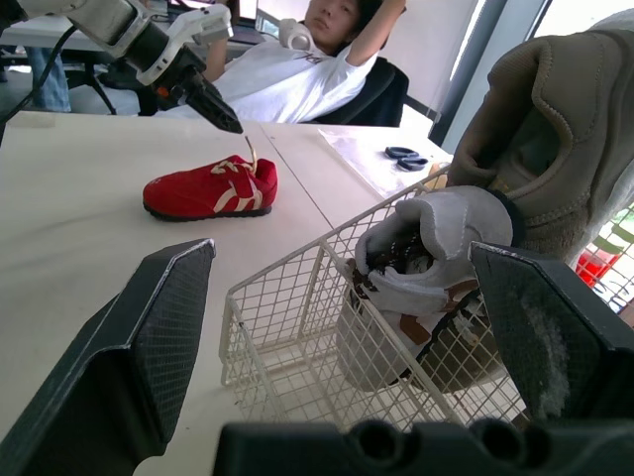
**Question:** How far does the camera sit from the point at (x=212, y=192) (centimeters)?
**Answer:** 45.9 cm

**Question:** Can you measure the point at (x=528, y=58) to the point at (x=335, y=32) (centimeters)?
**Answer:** 103.2 cm

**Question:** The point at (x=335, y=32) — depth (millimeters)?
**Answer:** 1091 mm

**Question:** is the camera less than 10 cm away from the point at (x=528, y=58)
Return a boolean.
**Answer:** false

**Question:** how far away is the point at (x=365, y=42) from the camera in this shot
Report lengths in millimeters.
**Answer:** 1038 mm

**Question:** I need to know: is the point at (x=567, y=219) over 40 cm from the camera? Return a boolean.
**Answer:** false

